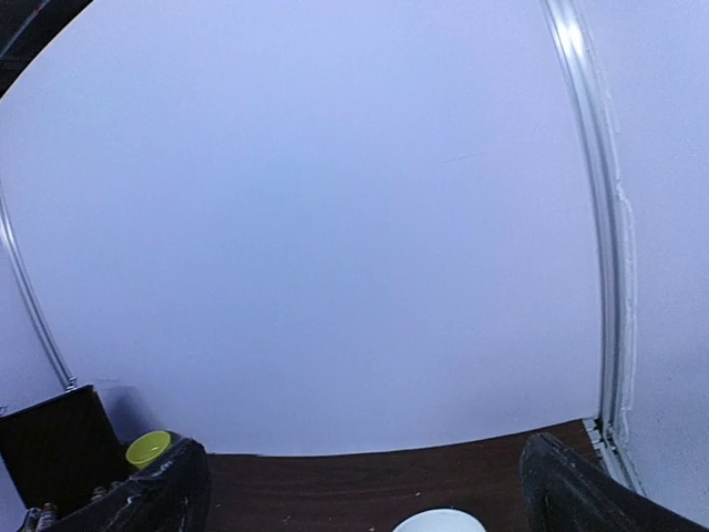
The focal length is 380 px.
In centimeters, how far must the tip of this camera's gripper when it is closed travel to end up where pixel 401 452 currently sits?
54.3

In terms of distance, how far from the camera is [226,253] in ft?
1.804

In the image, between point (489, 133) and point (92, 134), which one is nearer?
point (489, 133)

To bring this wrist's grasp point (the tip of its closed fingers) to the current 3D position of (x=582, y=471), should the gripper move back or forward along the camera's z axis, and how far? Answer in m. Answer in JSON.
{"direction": "back", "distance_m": 0.026}

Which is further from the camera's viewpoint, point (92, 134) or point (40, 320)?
point (40, 320)

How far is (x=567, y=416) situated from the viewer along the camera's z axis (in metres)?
0.505

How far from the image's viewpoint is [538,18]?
372 mm

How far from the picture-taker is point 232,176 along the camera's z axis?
0.515 m

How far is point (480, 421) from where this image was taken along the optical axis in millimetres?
535

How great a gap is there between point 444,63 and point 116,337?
774 millimetres

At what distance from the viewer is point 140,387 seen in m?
0.685

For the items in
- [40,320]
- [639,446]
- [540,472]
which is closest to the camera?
[540,472]

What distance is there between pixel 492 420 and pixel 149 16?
0.865m

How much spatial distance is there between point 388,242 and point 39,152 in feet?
2.554

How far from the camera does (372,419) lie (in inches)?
22.53

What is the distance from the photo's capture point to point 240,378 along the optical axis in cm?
60.9

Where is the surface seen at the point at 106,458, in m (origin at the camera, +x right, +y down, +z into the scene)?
(-0.514, 0.397, 0.573)

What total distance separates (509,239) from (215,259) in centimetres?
42.9

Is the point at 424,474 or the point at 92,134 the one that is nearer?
the point at 424,474

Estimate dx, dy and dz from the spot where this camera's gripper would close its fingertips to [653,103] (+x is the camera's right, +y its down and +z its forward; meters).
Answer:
(0.267, -0.201, 0.158)

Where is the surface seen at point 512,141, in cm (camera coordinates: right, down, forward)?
(19.0, -15.2, 42.7)

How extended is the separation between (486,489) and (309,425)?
31.2 centimetres

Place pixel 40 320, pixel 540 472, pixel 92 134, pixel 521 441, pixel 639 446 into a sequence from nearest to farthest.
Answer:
pixel 540 472
pixel 639 446
pixel 521 441
pixel 92 134
pixel 40 320

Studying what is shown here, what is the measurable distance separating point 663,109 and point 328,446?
0.670 metres

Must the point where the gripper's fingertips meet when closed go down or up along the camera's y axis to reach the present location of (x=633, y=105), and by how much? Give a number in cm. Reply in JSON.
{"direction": "up", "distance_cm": 21.6}

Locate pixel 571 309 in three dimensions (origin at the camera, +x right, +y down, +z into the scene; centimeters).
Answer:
(29.4, 6.5, 46.5)

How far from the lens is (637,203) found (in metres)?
0.344
